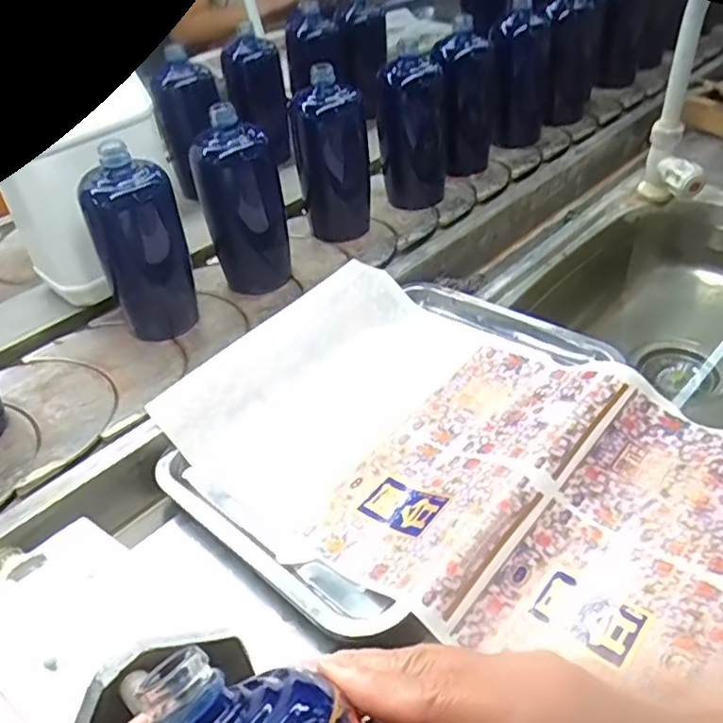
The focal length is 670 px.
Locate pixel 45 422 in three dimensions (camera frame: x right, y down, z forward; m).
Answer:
(-0.282, 0.054, 0.597)

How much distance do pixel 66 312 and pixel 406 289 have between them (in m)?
0.36

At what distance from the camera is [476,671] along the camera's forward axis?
0.755 ft

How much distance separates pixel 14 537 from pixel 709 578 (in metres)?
0.48

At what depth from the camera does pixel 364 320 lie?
2.189ft

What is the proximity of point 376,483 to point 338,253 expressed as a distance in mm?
349

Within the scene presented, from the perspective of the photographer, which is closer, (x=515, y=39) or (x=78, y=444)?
(x=78, y=444)

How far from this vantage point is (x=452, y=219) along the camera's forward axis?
0.82m

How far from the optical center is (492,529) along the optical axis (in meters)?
0.45

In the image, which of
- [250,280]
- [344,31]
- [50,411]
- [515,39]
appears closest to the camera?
[50,411]

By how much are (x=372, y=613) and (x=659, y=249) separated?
0.71 meters

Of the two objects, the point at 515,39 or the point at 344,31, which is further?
the point at 344,31

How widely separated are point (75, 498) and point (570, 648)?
372mm

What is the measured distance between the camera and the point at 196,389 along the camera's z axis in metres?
0.59

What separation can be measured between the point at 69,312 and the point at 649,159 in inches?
28.74

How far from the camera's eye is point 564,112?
1.06m

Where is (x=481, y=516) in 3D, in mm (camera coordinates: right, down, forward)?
(83, 107, 459)

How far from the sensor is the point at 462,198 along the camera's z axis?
87.9 centimetres

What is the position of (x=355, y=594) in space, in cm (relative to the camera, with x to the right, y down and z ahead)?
(-0.4, 15.4, 44.3)

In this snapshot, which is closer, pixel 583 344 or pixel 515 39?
pixel 583 344

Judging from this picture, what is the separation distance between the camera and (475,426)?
555 millimetres

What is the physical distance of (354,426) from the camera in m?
0.57

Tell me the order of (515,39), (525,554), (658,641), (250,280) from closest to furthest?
(658,641), (525,554), (250,280), (515,39)
